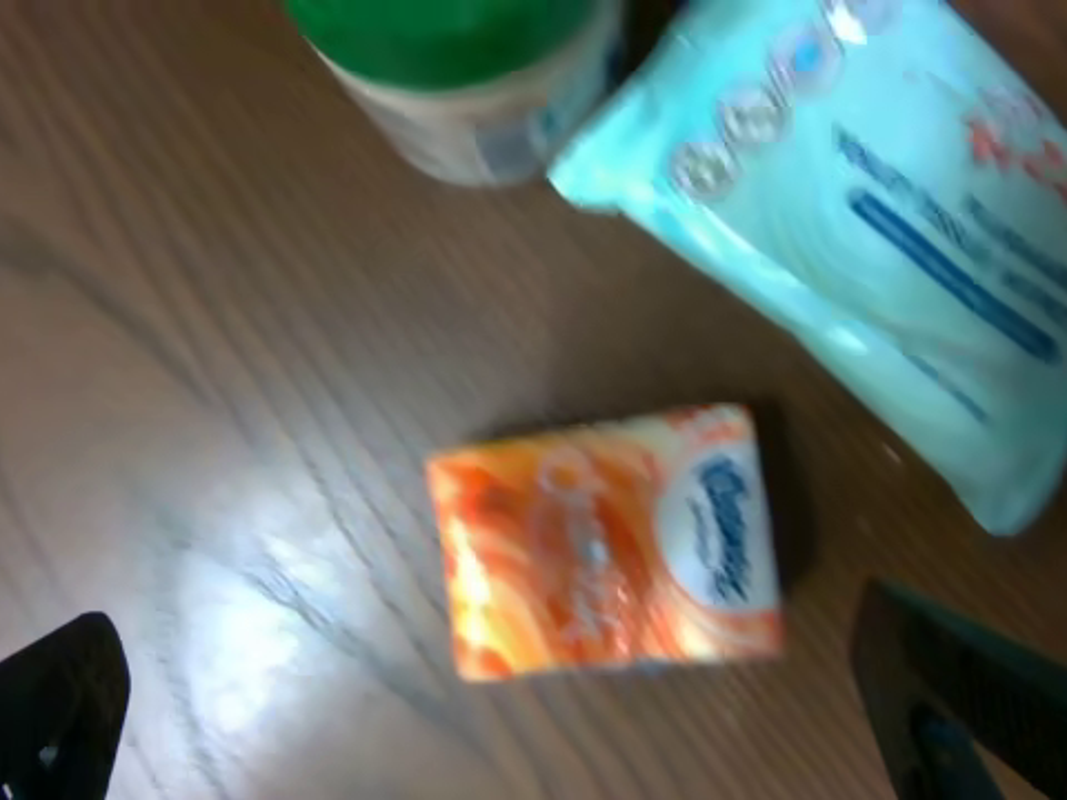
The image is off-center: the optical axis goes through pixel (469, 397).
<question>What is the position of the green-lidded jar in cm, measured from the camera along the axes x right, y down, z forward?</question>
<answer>(-0.2, -5.5, 11.9)</answer>
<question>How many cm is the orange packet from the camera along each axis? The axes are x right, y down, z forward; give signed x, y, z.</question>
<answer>(3.0, 3.6, 15.6)</answer>
